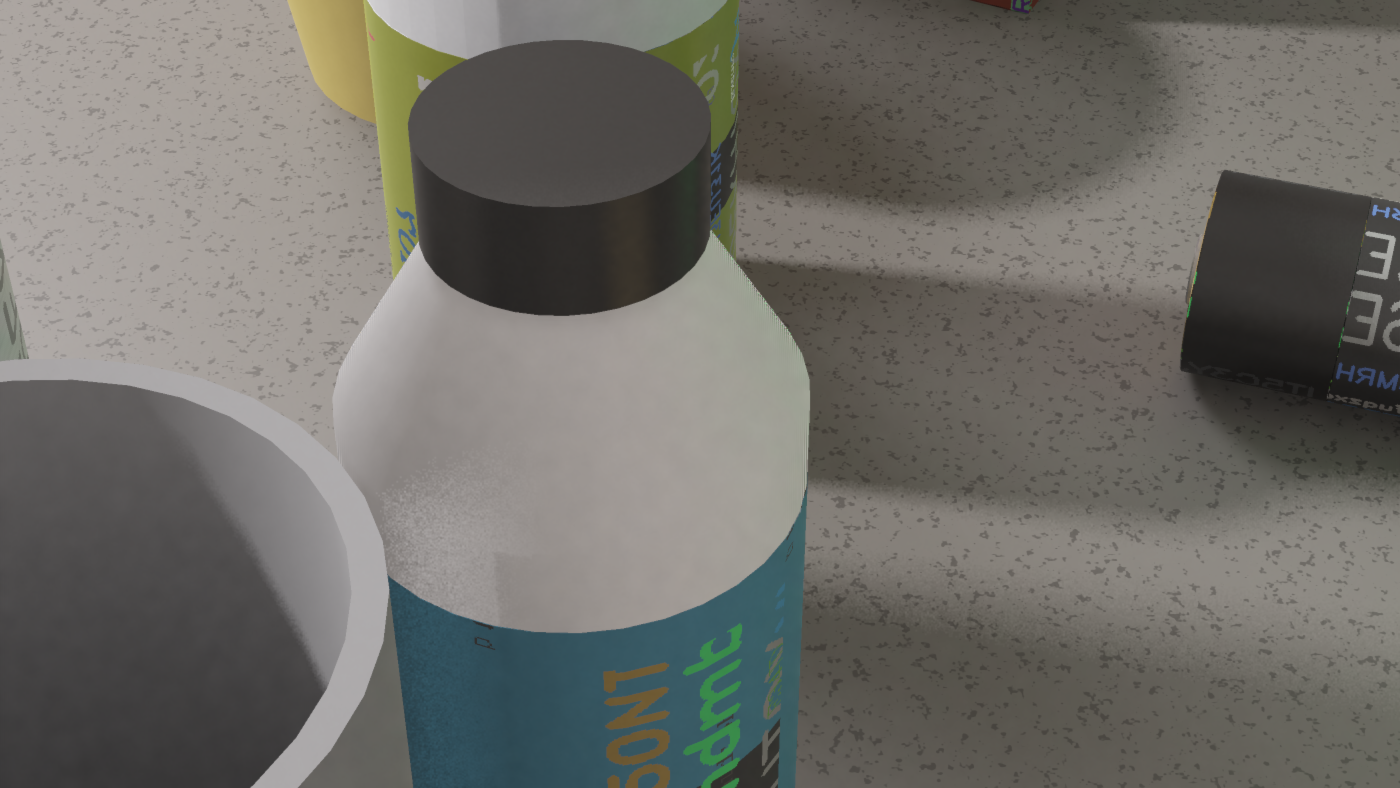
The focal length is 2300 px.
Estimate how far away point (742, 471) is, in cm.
23.6
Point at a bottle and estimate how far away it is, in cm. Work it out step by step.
Position in the image: (581, 442)
Edge pixels: (333, 414), (809, 414)
Size in pixels = 809 - 333 = 476 px
Real size ≈ 5.1 cm
Distance from the camera = focal length * real size / size in pixels = 2300 * 5.1 / 476 = 24.6 cm
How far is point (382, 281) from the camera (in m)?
0.40
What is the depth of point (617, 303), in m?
0.23
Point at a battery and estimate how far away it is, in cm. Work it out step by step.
Position in the image: (1297, 293)
Edge pixels: (1285, 392), (1323, 188)
Size in pixels = sqrt((1323 - 1285)^2 + (392 - 188)^2) = 208 px
Real size ≈ 3.2 cm
Distance from the camera = focal length * real size / size in pixels = 2300 * 3.2 / 208 = 35.4 cm
